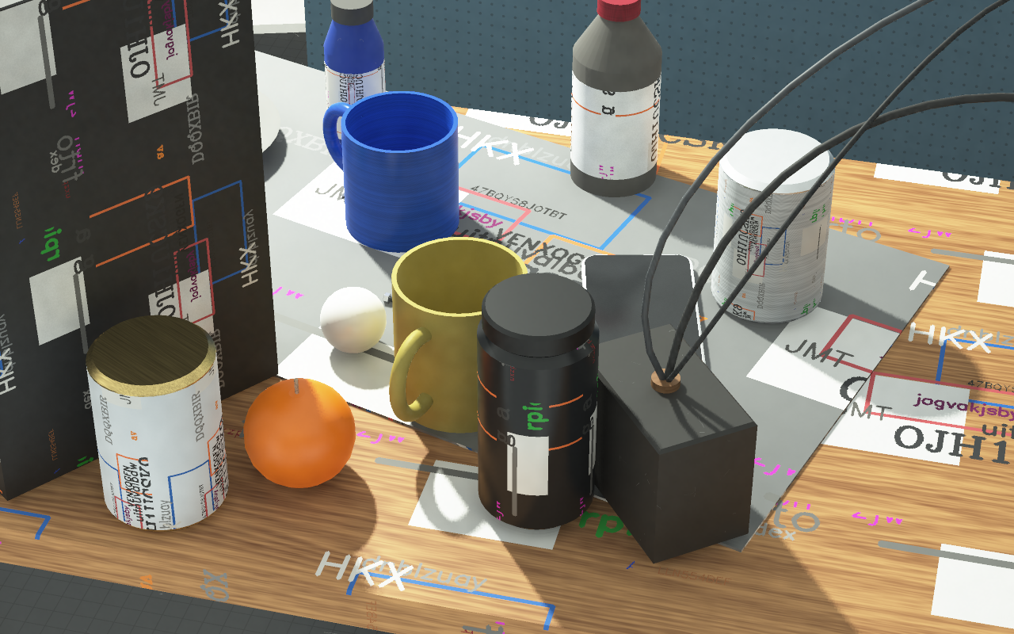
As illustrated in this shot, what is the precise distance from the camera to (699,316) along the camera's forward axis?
152.2cm

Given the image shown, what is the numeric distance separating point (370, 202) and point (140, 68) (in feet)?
1.01

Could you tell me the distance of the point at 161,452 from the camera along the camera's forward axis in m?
1.31

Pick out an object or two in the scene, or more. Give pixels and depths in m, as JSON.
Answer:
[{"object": "jar", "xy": [537, 400], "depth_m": 1.287}, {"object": "mug", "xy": [397, 181], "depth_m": 1.545}]

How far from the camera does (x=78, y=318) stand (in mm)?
1339

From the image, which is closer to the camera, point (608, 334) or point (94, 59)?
point (94, 59)

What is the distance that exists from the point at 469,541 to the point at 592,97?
38.2 centimetres

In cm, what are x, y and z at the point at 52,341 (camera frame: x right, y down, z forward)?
(-26.4, 1.4, 133.5)

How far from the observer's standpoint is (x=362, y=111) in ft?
5.21

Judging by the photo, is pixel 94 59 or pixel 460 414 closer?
pixel 94 59

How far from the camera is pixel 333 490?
138.4 centimetres

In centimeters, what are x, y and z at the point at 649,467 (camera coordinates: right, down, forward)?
(8.0, 8.5, 129.7)

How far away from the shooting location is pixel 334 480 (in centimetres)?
139.1

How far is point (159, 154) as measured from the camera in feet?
4.33

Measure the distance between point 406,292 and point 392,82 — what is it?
2.260 ft

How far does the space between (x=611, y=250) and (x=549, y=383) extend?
316 mm

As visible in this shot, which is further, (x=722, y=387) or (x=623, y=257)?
(x=623, y=257)

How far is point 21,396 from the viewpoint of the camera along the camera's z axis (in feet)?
4.40
